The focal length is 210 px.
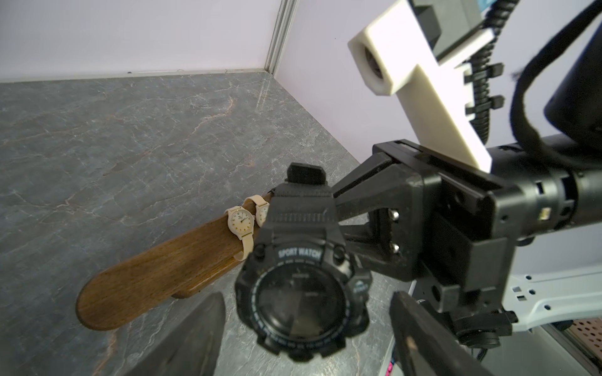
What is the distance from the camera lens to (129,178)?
332 mm

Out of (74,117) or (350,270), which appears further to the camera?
(74,117)

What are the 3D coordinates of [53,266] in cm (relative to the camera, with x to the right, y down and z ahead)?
(-28.5, 8.7, 24.0)

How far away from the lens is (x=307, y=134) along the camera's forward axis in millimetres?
613

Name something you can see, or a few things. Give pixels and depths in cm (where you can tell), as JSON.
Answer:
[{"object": "table", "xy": [98, 130], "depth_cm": 35.7}, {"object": "black sport watch", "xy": [302, 293]}]

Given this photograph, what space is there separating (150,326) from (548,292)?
489 mm

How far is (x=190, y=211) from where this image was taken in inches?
13.40

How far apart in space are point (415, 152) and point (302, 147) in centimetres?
45.5

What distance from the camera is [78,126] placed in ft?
1.14

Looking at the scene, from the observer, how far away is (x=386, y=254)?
118 millimetres

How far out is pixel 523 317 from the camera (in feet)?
0.86

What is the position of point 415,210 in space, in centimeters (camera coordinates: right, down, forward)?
(5.4, 1.1, 10.1)

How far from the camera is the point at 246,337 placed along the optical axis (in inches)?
10.80

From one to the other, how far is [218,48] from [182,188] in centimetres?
44.5

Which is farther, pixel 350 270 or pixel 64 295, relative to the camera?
pixel 64 295

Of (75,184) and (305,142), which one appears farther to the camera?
(305,142)

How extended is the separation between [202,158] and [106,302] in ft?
0.90

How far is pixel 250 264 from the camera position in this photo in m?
0.08
